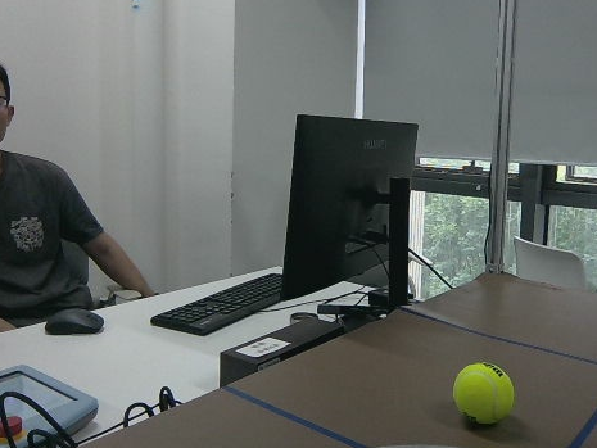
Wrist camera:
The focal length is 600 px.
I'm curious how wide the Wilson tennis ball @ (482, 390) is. About 68 millimetres
